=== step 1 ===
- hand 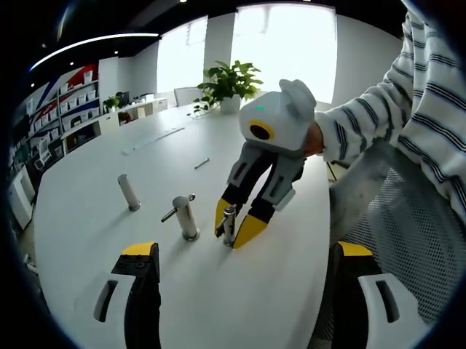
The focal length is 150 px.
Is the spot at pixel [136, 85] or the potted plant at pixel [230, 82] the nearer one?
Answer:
The potted plant at pixel [230, 82].
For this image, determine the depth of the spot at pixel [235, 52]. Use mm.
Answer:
2090 mm.
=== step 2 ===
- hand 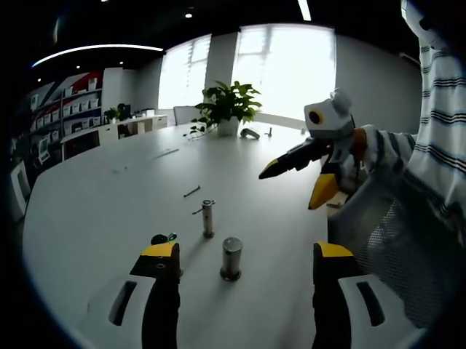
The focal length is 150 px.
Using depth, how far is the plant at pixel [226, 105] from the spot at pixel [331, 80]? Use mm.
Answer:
2098 mm.
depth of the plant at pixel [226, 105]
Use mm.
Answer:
843 mm.
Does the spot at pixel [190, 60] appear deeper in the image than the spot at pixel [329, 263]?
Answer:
Yes.
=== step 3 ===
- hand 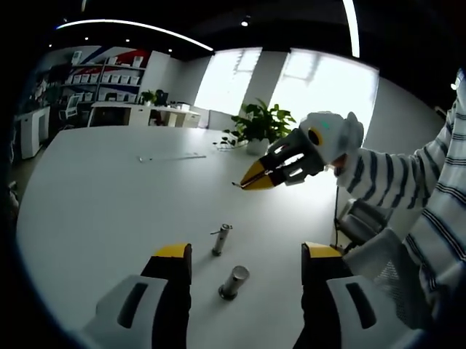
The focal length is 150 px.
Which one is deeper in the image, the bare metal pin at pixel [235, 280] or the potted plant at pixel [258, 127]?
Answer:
The potted plant.
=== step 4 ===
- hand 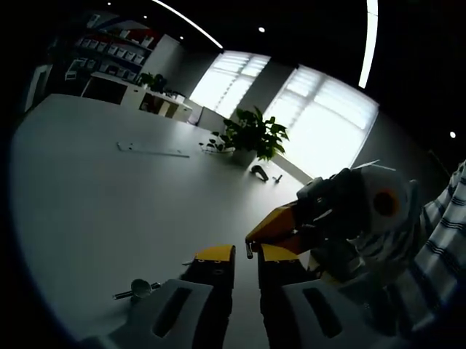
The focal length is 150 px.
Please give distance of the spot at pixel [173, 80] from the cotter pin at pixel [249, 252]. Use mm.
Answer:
5774 mm.
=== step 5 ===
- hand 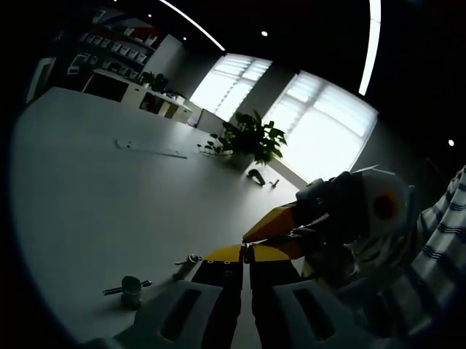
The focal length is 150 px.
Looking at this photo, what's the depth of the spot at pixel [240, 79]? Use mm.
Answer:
3090 mm.
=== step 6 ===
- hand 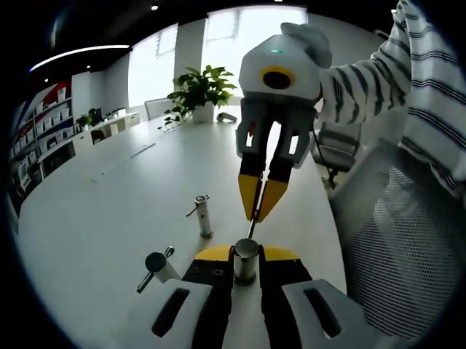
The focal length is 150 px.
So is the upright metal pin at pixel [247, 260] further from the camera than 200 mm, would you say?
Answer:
No.
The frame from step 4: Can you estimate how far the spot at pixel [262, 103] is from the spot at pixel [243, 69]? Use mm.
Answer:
1265 mm.
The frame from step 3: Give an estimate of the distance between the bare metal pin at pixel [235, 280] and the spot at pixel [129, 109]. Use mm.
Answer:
3145 mm.
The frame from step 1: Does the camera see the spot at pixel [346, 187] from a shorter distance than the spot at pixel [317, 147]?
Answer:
No.
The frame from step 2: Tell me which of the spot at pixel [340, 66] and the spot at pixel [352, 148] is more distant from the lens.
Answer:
The spot at pixel [340, 66].
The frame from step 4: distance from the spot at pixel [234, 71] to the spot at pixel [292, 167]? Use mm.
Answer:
2698 mm.
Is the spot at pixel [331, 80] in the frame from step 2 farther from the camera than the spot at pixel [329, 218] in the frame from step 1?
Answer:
Yes.
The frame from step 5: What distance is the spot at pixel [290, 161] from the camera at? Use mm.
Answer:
2528 mm.
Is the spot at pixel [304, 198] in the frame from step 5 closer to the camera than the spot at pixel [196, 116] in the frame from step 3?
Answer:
Yes.
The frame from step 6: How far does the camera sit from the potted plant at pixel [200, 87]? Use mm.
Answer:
740 mm.
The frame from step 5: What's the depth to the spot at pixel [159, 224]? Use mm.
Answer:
240 mm.
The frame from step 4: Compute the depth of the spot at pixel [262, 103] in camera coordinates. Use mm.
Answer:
2664 mm.
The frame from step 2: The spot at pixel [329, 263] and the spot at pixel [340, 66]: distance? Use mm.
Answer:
2775 mm.
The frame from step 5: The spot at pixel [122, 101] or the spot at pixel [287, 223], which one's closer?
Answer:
The spot at pixel [287, 223].
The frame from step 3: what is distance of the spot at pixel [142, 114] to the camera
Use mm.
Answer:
2121 mm.
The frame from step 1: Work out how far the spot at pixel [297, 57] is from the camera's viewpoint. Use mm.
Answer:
1795 mm.
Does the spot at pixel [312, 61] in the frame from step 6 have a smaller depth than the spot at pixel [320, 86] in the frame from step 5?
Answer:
Yes.
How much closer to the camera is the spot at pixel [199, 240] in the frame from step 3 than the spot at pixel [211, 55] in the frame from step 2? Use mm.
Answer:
2076 mm.
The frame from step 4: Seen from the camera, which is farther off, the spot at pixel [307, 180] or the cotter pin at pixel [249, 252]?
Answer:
The spot at pixel [307, 180].
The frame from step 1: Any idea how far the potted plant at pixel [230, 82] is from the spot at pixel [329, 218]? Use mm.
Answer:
889 mm.
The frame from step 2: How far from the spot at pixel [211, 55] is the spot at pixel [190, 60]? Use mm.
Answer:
739 mm.
